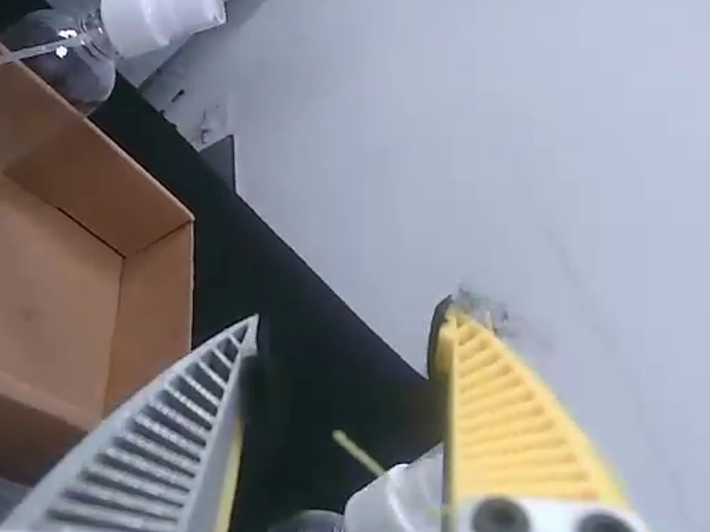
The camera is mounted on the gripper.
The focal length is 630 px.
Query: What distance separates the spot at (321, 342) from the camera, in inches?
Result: 24.1
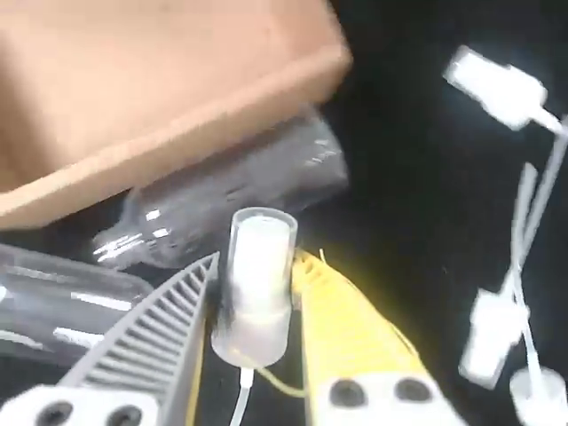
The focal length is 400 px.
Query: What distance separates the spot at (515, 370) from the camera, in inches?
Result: 8.0
